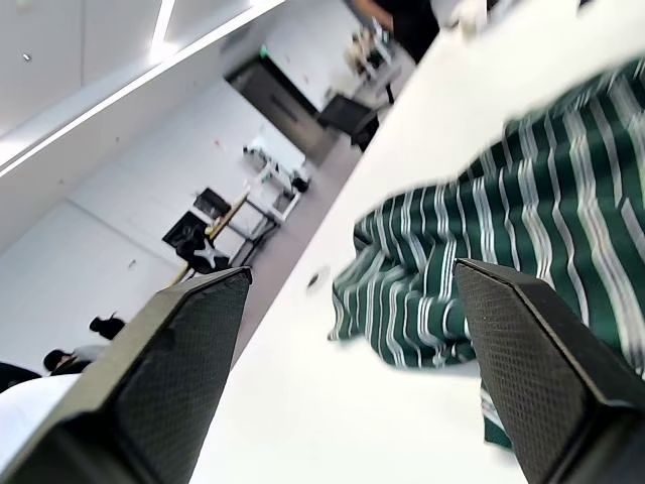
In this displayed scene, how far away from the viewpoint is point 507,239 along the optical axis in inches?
10.27

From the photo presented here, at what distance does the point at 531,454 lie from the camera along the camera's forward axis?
0.209ft

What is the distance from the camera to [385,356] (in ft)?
0.93

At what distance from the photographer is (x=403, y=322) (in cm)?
28.4

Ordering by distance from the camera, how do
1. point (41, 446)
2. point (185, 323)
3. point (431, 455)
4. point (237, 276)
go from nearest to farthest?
point (41, 446), point (185, 323), point (237, 276), point (431, 455)

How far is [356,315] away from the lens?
36.0 cm

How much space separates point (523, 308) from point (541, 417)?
2.2 cm

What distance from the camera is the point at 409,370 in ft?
0.84

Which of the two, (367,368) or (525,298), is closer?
(525,298)

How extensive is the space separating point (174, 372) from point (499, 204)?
30.5cm

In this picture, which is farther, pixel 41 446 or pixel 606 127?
pixel 606 127

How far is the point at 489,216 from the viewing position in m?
0.29

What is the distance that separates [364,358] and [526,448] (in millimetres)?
248

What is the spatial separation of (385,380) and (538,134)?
0.950 feet

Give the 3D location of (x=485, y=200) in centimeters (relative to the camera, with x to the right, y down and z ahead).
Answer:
(14.6, -5.8, 30.1)

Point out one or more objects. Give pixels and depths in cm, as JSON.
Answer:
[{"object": "shirt", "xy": [504, 232], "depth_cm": 26.7}]

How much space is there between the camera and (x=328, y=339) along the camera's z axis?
382 mm

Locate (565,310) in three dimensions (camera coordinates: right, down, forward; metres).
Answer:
(0.047, 0.011, 0.063)
